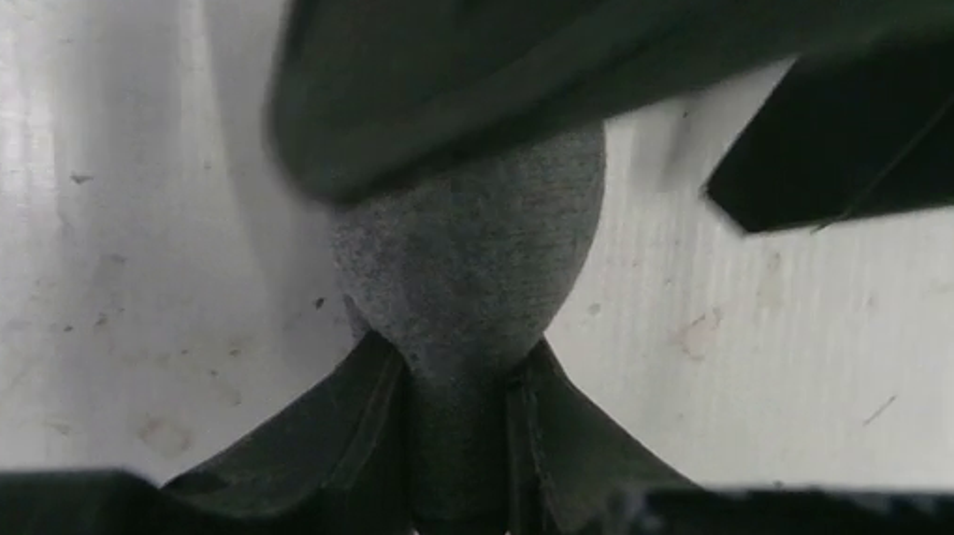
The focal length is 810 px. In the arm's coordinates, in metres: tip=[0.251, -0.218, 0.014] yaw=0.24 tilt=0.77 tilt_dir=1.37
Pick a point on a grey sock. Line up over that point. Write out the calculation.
Grey sock: pixel (464, 249)
Where the gripper would land: (448, 312)
Offset right in the picture ~ -0.012 m
Offset up in the picture ~ 0.023 m
Picture right, in the arm's axes = (cos(yaw), sin(yaw)) = (cos(0.24), sin(0.24)) = (0.971, 0.238)
Picture up, in the arm's axes = (-sin(yaw), cos(yaw)) = (-0.238, 0.971)
Move = offset right * picture right + offset up * picture up = -0.012 * (0.971, 0.238) + 0.023 * (-0.238, 0.971) = (-0.017, 0.019) m
Goal = tip + move = (0.251, -0.218) + (-0.017, 0.019) = (0.234, -0.199) m
Length of the move = sqrt((-0.017)**2 + 0.019**2) = 0.025 m
Already lined up (within 0.02 m)? 0.025 >= 0.02, so no
